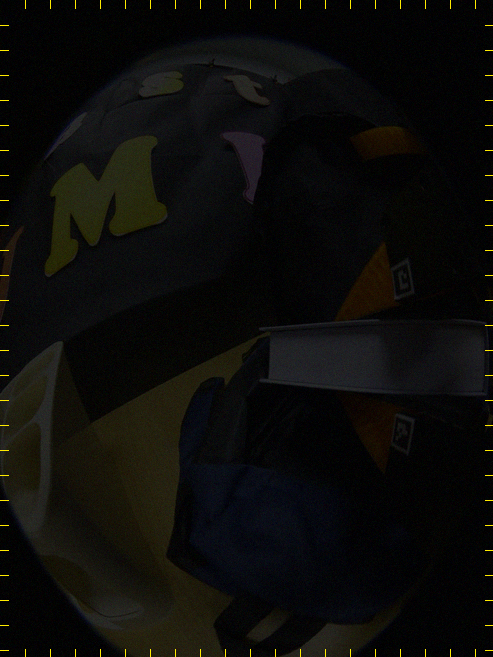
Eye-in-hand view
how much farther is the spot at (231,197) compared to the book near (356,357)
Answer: ~36.1 centimeters.
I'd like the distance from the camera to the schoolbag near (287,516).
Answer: ~9.4 centimeters.
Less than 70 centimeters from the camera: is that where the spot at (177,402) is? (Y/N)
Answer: Y.
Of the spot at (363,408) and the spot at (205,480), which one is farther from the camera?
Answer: The spot at (205,480).
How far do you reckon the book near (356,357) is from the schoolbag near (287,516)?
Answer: ~10.8 centimeters.
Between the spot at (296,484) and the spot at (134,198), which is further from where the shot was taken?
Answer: The spot at (134,198).
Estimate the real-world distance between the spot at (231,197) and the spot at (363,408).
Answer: ~53.0 centimeters.
